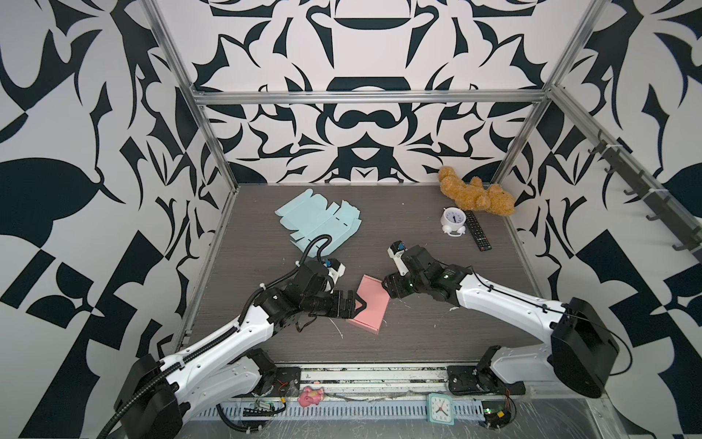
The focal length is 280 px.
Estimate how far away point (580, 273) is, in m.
0.771
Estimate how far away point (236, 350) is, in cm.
49.3
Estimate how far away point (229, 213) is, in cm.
118.4
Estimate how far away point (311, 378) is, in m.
0.766
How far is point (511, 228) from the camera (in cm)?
115.5
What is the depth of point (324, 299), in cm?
66.9
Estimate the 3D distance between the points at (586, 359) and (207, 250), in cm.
113.9
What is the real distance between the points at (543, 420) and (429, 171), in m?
0.905
